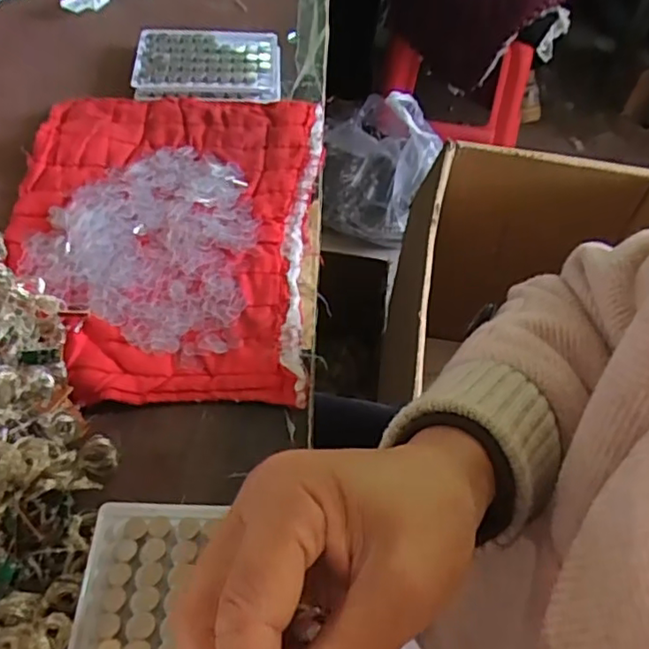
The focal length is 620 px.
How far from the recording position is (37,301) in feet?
1.303

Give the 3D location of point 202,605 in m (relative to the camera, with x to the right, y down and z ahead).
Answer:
(-0.036, 0.084, 0.186)

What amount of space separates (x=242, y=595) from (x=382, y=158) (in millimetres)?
1379

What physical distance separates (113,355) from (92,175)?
0.176 m

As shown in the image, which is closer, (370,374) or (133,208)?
(133,208)

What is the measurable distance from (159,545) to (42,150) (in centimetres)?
33.4

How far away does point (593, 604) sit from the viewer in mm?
205

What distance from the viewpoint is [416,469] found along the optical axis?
21.5 cm

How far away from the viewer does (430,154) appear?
4.041ft

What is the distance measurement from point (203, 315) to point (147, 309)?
38 millimetres

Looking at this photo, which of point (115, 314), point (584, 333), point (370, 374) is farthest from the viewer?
point (370, 374)

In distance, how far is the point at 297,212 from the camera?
0.475 metres

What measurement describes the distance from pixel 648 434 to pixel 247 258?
0.295m

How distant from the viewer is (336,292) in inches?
41.44

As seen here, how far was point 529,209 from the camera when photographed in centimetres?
90.5

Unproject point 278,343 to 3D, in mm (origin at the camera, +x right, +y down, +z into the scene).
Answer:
(-30, 12, 405)

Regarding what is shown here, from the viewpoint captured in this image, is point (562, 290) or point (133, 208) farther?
point (133, 208)

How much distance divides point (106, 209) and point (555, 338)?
0.328 meters

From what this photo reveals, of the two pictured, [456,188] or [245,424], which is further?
[456,188]

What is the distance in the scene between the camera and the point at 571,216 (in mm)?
923

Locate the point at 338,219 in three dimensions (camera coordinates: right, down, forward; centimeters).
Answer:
(3.2, -24.3, 142.6)

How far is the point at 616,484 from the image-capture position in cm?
21.7

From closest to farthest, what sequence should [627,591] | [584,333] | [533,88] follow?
[627,591] < [584,333] < [533,88]
